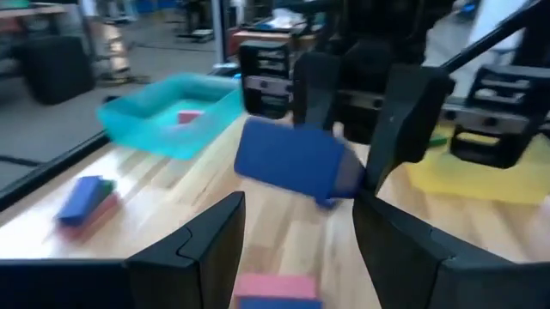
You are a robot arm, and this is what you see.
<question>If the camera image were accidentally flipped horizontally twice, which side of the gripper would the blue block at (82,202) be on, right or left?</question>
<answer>Left.</answer>
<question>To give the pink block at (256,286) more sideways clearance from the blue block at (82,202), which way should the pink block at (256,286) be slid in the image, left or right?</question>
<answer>Right.</answer>
